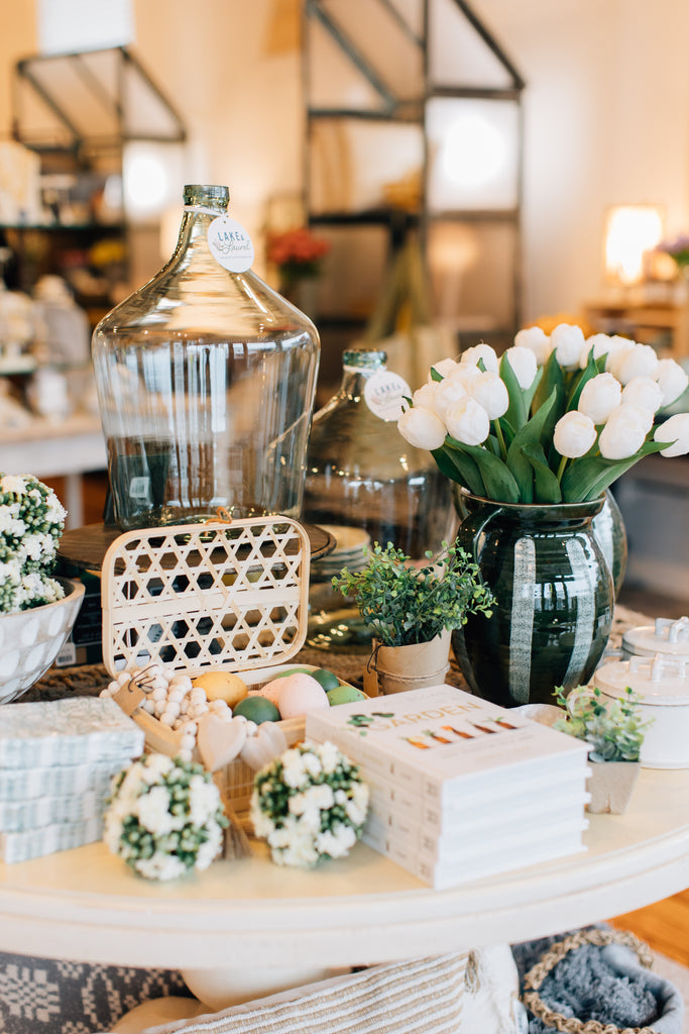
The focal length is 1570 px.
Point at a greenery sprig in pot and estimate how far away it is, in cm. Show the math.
Position in the image: (414, 612)
Endpoints: (382, 691), (444, 542)
Size in the image = √((444 - 382)² + (691 - 542)²) = 161 px
Physical size ≈ 17.5 cm
Distance = focal length · physical size / size in the image = 1570 · 17.5 / 161 = 170.7 cm
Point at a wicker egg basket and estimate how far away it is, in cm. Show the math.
Position in the image: (207, 612)
Endpoints: (161, 750), (238, 519)
Size in the image = √((238 - 161)² + (750 - 519)²) = 243 px
Physical size ≈ 27.4 cm
Distance = focal length · physical size / size in the image = 1570 · 27.4 / 243 = 177.0 cm
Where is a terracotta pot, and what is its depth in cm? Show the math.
Position in the image: (411, 664)
Endpoints: (369, 676), (448, 654)
Size in the image = √((448 - 369)² + (676 - 654)²) = 82 px
Physical size ≈ 9.0 cm
Distance = focal length · physical size / size in the image = 1570 · 9.0 / 82 = 172.3 cm
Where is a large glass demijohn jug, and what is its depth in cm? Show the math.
Position in the image: (207, 382)
Endpoints: (201, 518), (213, 186)
Size in the image = √((213 - 201)² + (518 - 186)²) = 332 px
Physical size ≈ 40.9 cm
Distance = focal length · physical size / size in the image = 1570 · 40.9 / 332 = 193.4 cm
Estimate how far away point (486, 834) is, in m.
1.449
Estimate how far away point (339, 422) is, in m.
2.084
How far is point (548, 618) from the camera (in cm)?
174.0
